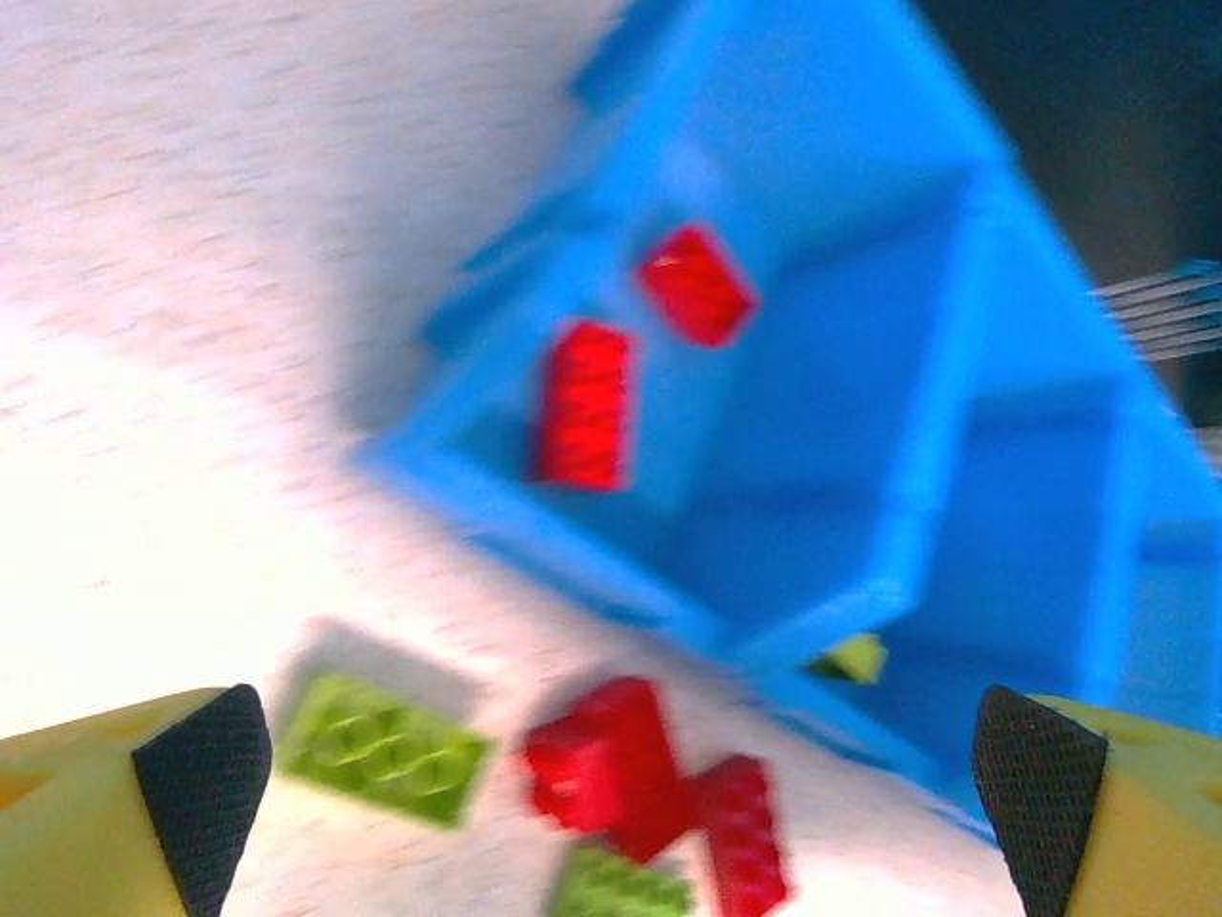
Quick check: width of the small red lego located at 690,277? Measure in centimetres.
Approx. 3.7 cm.
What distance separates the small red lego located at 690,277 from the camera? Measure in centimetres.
Approx. 32.6 cm.
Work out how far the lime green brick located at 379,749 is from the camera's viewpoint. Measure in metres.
Approx. 0.231 m.
